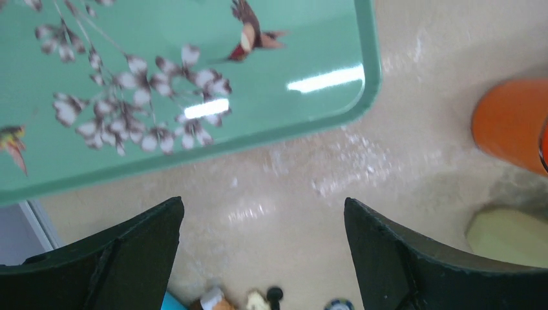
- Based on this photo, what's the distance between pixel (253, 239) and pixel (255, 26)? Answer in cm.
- About 23.0 centimetres, straight-line.
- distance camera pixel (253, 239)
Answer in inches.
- Somewhere near 12.9 inches.
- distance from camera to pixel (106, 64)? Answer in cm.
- About 26.6 centimetres.
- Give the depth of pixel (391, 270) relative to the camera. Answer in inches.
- About 3.5 inches.
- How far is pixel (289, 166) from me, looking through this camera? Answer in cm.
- It's 30.4 centimetres away.
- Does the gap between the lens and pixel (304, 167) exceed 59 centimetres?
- No
